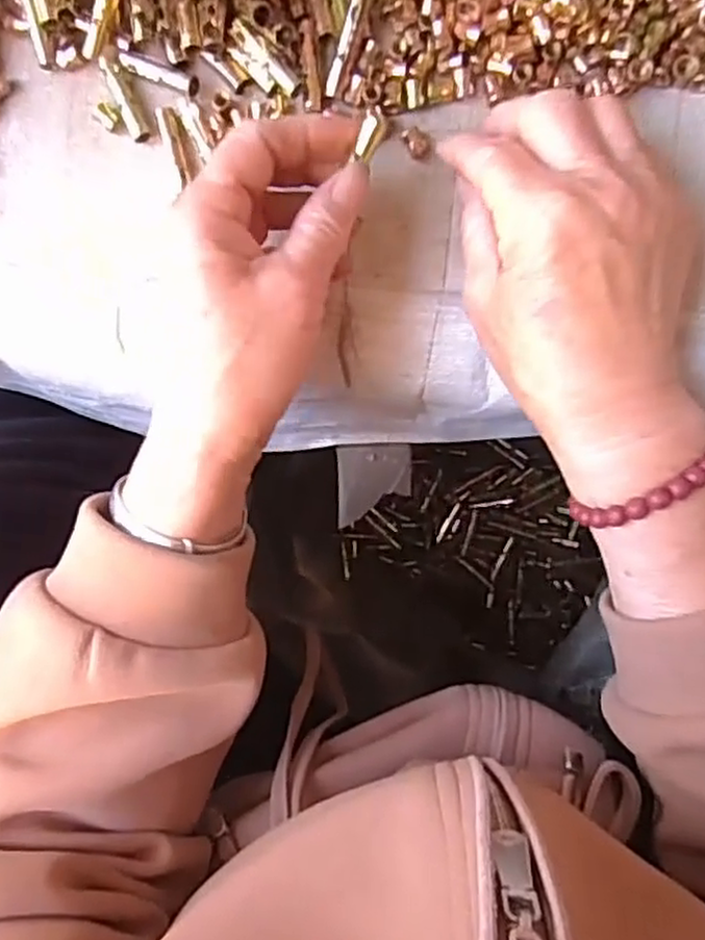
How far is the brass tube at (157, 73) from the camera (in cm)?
32.7
